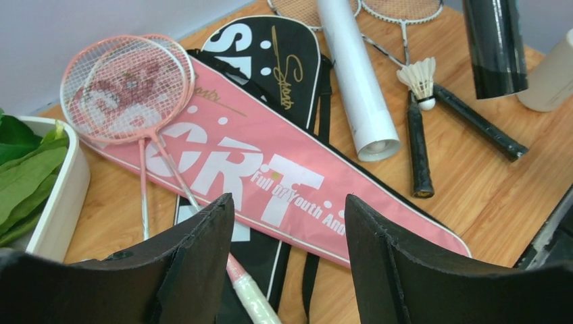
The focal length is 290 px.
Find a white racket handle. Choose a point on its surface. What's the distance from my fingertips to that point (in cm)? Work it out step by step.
Where the fingertips would meet: pixel (289, 199), depth ≈ 14.9 cm
White racket handle: pixel (253, 300), depth ≈ 33.8 cm
Ahead = object depth - fingertip depth = 33.8 - 14.9 = 18.9 cm
Right of the fingertips ≈ -4.3 cm
Down from the fingertips ≈ 14.0 cm
Straight-line distance = √(ahead² + right² + down²) = √(18.9² + (-4.3)² + 14.0²) = 23.9 cm
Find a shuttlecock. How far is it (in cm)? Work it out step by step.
Pixel: (414, 74)
Edges: (414, 63), (431, 108)
Size in pixels = √((431 - 414)² + (108 - 63)²) = 48 px
True size ≈ 8.2 cm
Depth = focal length · true size / size in pixels = 290 · 8.2 / 48 = 49.5 cm
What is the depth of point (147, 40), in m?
0.535
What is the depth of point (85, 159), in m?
0.431
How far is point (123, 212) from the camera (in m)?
0.428
